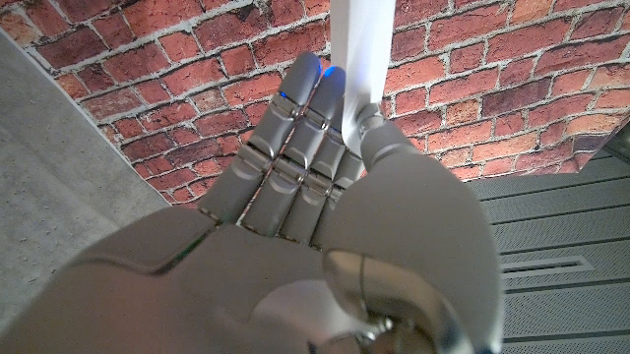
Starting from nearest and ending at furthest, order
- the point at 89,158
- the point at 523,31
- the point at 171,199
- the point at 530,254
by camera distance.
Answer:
the point at 523,31 < the point at 89,158 < the point at 171,199 < the point at 530,254

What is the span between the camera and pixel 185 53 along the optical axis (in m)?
0.579

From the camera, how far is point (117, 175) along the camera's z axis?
752 millimetres

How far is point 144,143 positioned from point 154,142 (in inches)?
1.34

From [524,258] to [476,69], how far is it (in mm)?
1219

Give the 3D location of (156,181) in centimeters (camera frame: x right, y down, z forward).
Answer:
(-62.1, -1.2, 83.4)

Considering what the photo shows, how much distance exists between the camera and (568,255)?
1.205 metres

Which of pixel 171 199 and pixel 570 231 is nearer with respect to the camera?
pixel 171 199

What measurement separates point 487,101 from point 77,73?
45.42 inches

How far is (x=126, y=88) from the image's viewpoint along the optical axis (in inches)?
24.88

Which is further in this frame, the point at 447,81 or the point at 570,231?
the point at 570,231

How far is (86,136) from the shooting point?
68.1cm

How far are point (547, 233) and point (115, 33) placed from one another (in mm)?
2121

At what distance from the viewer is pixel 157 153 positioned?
2.517 feet

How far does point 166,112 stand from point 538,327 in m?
1.755

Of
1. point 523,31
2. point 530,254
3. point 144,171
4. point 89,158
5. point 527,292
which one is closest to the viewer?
point 523,31

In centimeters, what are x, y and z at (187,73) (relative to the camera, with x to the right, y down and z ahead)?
(-36.7, -28.8, 61.1)

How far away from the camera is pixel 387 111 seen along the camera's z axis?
63.6cm

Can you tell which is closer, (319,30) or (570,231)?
(319,30)

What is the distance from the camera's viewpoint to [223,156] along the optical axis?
77.8 cm

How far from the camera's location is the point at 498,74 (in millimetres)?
584

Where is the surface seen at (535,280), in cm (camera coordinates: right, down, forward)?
(115.3, 47.2, 116.3)

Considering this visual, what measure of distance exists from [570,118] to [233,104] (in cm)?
100.6
